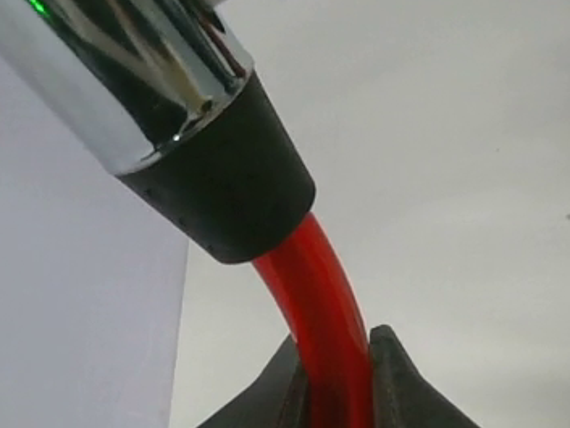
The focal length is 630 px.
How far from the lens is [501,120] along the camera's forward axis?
0.348 metres

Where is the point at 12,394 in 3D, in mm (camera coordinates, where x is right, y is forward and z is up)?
(-219, 522, -146)

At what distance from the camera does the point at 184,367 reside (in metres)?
0.589

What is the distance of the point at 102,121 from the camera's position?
0.076 m

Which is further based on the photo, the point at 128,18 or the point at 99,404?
the point at 99,404

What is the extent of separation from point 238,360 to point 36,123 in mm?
260

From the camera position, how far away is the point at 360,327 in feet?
0.349

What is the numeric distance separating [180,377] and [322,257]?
20.75 inches

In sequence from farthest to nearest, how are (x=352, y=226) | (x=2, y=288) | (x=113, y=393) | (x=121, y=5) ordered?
(x=113, y=393)
(x=2, y=288)
(x=352, y=226)
(x=121, y=5)

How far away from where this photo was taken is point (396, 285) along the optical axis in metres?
0.390

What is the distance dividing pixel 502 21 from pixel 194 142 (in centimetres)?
33.1

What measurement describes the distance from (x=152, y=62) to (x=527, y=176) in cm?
29.1

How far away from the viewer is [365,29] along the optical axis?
462 millimetres

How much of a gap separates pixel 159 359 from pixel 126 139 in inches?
21.60

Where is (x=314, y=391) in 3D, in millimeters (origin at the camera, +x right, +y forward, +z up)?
(5, 107, -31)

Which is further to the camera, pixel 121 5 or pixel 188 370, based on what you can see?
pixel 188 370

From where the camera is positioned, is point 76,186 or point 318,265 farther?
point 76,186

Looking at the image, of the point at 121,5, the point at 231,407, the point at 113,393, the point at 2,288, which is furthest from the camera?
the point at 113,393

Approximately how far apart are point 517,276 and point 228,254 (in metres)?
0.266

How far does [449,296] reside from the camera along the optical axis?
35.5cm

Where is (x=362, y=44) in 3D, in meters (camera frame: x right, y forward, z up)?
(0.057, 0.463, 0.123)

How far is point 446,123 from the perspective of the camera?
38.1 centimetres

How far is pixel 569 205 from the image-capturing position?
303 mm
